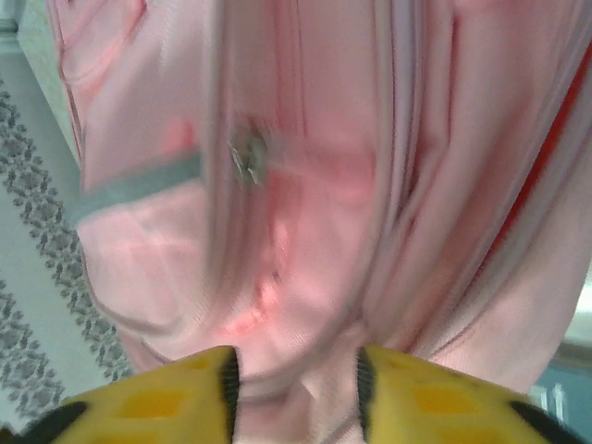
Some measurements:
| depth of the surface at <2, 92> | 628 mm. |
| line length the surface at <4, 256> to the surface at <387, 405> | 747 mm. |
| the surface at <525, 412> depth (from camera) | 60 mm. |
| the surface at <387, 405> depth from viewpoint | 68 mm. |
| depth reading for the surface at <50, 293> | 651 mm. |
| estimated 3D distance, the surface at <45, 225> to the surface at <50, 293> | 124 mm. |
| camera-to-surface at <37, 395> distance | 624 mm. |
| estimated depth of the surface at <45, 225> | 656 mm. |
